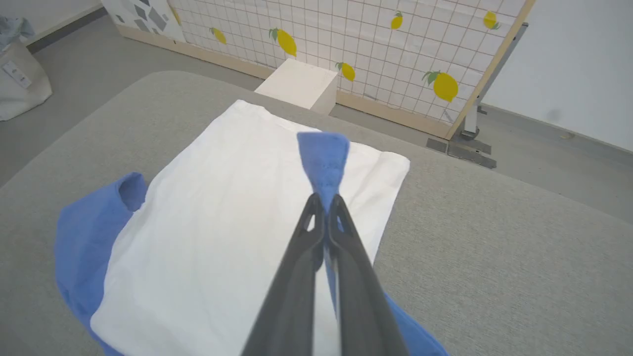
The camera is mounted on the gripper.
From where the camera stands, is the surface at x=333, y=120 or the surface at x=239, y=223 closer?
surface at x=239, y=223
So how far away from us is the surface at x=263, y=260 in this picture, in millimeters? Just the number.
298
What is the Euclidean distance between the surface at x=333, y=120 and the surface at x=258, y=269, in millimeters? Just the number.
316
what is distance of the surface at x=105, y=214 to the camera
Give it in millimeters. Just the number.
289
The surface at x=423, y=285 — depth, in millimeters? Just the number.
285
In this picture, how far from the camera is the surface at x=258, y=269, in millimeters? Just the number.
293
